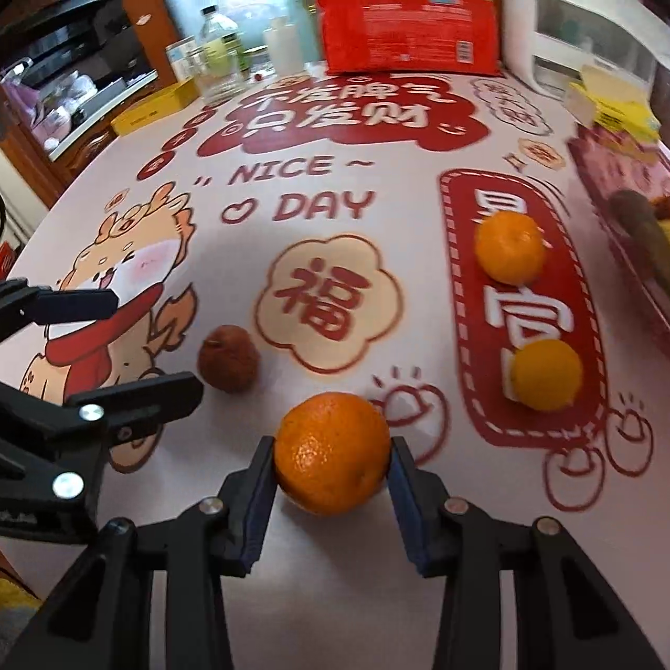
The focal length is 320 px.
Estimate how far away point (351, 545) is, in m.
0.119
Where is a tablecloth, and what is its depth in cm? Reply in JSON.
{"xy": [342, 604], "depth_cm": 10.8}
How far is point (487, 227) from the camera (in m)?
0.142
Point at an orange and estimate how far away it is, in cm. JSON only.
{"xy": [331, 454], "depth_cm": 9.9}
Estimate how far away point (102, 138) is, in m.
0.929
